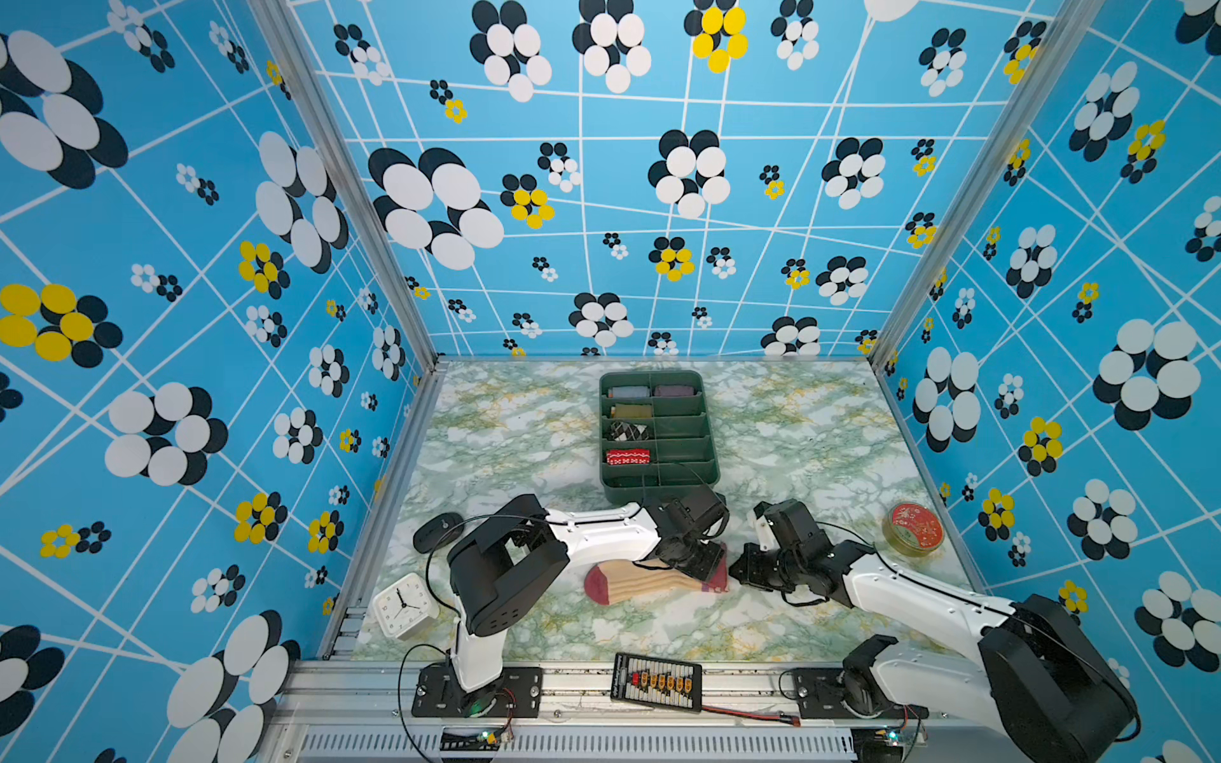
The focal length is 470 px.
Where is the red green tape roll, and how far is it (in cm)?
(917, 525), 89.5 cm
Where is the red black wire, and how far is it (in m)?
(715, 710), 0.730 m
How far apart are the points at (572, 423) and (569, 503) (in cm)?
20.6
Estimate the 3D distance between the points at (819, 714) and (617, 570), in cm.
38.7
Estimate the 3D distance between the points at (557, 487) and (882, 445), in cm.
73.3
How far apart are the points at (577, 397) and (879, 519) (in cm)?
70.5
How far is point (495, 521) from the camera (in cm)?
50.5
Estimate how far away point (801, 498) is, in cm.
97.5
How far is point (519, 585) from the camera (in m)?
0.47
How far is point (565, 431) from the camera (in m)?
1.08
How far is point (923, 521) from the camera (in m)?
0.90
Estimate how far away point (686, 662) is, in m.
0.77
